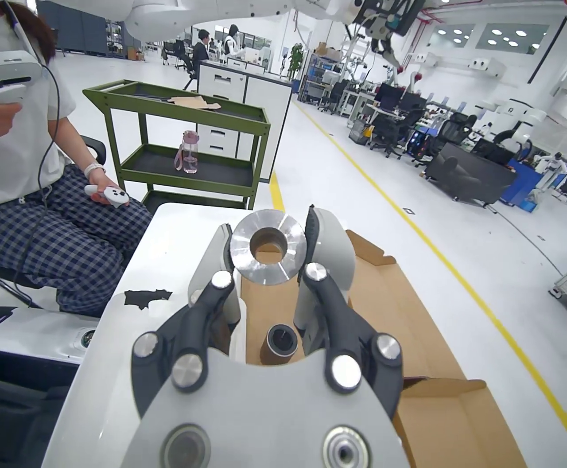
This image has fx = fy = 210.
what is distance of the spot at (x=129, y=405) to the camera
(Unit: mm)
About 289 millimeters.

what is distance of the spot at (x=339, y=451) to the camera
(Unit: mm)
About 44 millimeters.

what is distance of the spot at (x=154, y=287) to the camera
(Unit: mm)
About 437 millimeters.

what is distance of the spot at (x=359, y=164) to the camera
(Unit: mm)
About 3205 millimeters.

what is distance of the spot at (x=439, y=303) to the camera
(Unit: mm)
About 1348 millimeters.

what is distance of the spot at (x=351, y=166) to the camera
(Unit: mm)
About 3025 millimeters.

